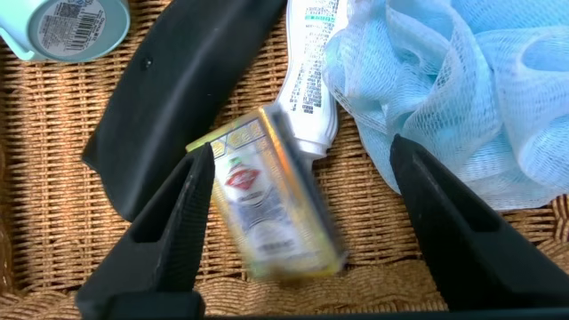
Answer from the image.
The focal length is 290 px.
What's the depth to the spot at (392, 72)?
roughly 134 mm

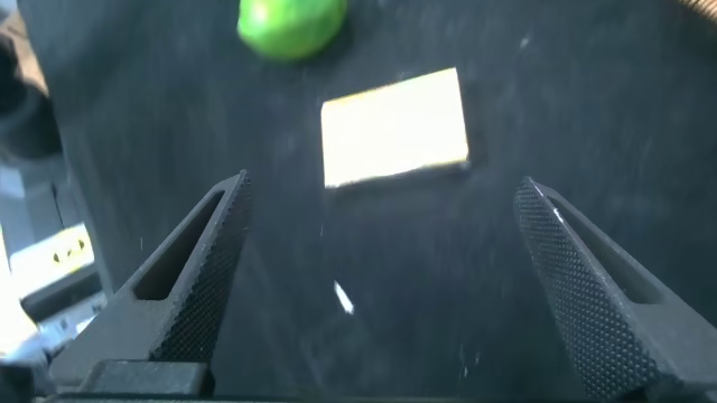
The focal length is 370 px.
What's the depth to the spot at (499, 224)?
roughly 220 mm

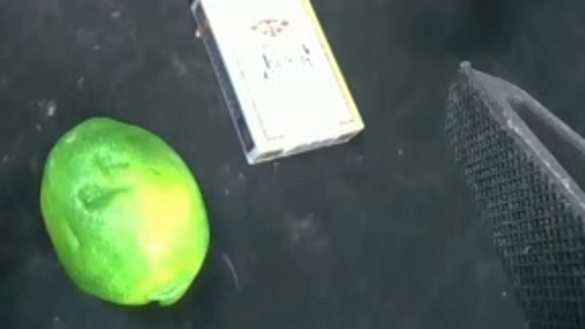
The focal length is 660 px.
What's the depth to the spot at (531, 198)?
roughly 105 mm

